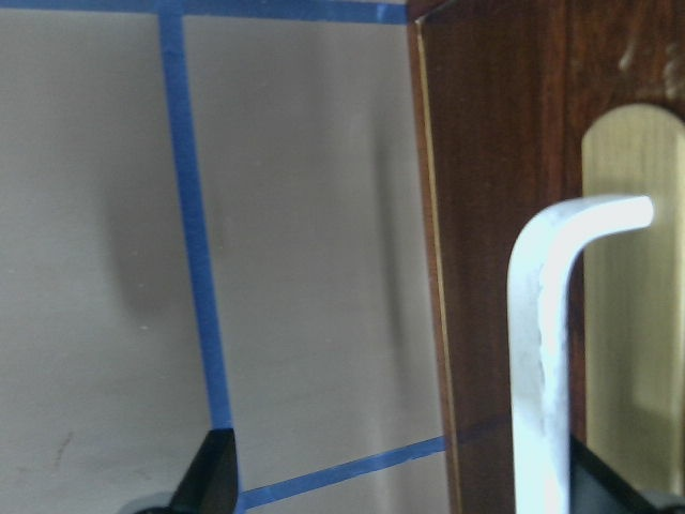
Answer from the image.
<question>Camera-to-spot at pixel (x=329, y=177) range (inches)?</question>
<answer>9.8 inches, roughly.</answer>
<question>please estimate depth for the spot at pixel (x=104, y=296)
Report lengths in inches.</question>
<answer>About 8.6 inches.</answer>
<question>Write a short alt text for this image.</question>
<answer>Gripper near a curved handle on a brown wooden panel.</answer>
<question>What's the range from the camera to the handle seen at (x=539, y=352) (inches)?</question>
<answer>4.9 inches, roughly.</answer>
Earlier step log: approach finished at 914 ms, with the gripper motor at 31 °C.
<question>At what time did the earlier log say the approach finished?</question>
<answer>914 ms</answer>
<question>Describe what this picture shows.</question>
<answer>A close view of a pale handle on a dark brown wooden panel, beside a grey surface marked with strips of blue tape, with dark gripper fingers at the bottom edge.</answer>
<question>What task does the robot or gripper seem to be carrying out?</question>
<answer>Opening or closing a door</answer>
